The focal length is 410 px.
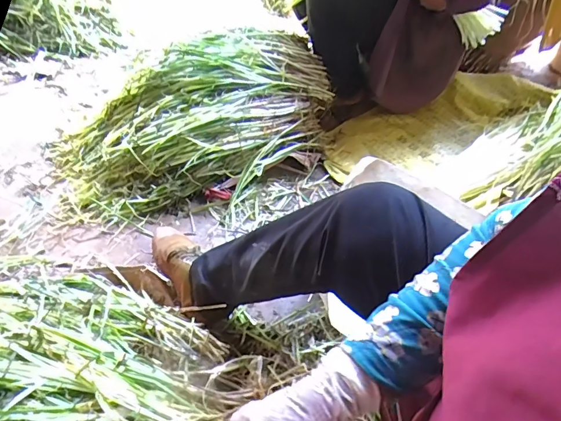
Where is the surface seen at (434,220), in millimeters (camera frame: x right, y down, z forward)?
(195, 12, 515)

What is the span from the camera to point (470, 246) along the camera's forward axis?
36.6 centimetres

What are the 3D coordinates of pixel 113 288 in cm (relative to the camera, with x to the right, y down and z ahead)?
(-31.7, 14.8, 77.0)

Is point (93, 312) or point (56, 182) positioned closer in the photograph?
point (93, 312)

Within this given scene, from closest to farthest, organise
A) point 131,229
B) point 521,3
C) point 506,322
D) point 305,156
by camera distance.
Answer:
point 506,322
point 131,229
point 305,156
point 521,3

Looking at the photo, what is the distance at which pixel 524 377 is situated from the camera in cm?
20.5

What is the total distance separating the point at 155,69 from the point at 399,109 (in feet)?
2.538

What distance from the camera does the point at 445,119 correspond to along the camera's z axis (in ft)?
4.186

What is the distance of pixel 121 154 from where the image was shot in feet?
3.173

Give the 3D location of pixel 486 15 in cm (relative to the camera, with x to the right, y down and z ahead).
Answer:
(52.0, -49.3, 102.6)

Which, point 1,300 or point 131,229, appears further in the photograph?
point 131,229

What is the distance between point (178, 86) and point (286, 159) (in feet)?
1.068

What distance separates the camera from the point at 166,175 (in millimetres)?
971

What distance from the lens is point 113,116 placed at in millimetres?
1062

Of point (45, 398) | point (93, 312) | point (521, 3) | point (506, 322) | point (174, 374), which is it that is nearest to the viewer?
point (506, 322)

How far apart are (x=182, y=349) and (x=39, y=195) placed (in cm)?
59.9

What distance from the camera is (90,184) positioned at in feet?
3.271

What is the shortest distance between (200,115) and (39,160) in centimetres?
49.0

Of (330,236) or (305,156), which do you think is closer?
(330,236)

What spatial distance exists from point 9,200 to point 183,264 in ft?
1.766

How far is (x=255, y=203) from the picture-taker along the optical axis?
1012 millimetres

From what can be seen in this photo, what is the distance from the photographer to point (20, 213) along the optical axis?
963mm

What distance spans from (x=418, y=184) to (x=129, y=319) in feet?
2.157
